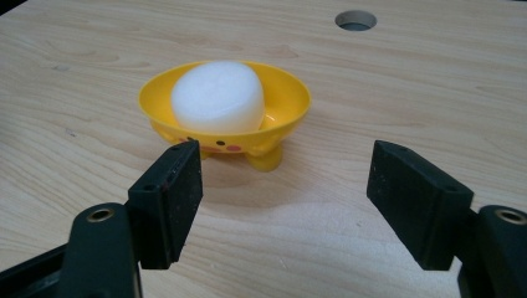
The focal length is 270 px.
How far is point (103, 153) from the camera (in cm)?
24.4
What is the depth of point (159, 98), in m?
0.214
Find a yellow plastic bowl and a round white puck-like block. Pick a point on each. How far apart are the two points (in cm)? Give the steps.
Yellow plastic bowl: at (286, 92), depth ≈ 20.6 cm
Round white puck-like block: at (216, 91), depth ≈ 17.7 cm
Difference across the image ≈ 4.8 cm
Depth difference = 20.6 − 17.7 = 2.9 cm
Distance = √(difference across the image² + depth difference²) = √(4.8² + 2.9²) = 5.6 cm
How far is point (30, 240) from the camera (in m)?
0.200
